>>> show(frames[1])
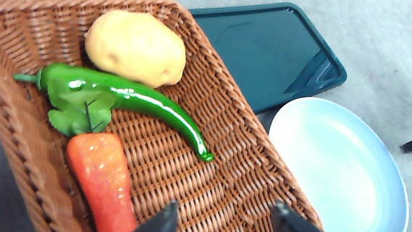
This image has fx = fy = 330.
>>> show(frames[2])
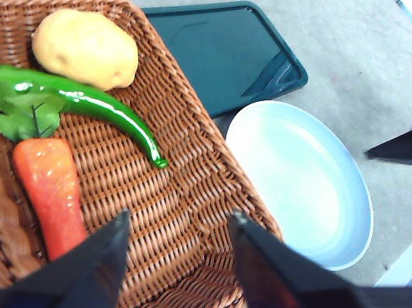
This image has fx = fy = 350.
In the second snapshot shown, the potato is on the left.
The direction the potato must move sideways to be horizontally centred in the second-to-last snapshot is right.
